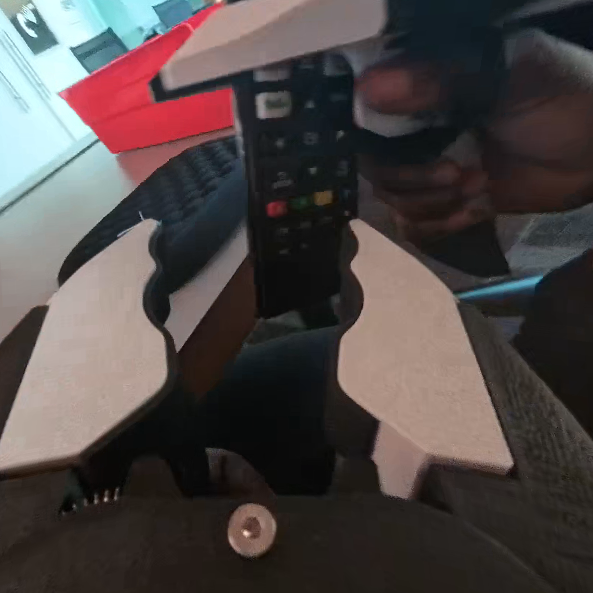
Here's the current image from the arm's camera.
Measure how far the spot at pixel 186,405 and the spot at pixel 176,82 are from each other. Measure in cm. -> 13.1 centimetres
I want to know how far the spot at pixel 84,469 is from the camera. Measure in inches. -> 2.4 inches
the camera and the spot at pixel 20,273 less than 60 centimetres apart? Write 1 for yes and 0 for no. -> 1
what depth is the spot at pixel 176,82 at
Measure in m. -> 0.094 metres
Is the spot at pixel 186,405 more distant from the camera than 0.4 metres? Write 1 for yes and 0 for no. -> 0
